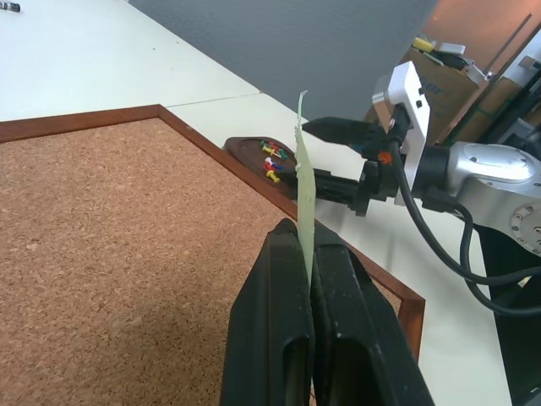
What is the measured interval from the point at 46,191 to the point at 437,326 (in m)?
0.28

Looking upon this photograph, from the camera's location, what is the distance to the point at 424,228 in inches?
8.59

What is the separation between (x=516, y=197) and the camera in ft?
0.79

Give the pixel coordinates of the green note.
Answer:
(305, 182)

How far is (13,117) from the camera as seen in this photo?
0.22 m

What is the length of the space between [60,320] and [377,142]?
238 mm

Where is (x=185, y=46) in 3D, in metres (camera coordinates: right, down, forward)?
(-0.139, -0.262, 0.535)

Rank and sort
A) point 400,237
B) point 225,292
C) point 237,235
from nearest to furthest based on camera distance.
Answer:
point 225,292, point 237,235, point 400,237

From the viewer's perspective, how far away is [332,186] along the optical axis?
284 millimetres

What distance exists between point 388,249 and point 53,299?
263mm

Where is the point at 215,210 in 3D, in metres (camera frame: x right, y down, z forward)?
(-0.039, 0.003, 0.235)

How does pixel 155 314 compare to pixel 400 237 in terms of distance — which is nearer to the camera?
pixel 155 314

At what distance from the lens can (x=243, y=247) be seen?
0.22 metres

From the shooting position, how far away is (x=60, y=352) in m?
0.13

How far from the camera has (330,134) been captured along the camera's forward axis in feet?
0.98

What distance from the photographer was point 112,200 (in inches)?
7.81

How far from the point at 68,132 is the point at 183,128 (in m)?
0.10

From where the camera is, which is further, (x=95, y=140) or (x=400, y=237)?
(x=400, y=237)
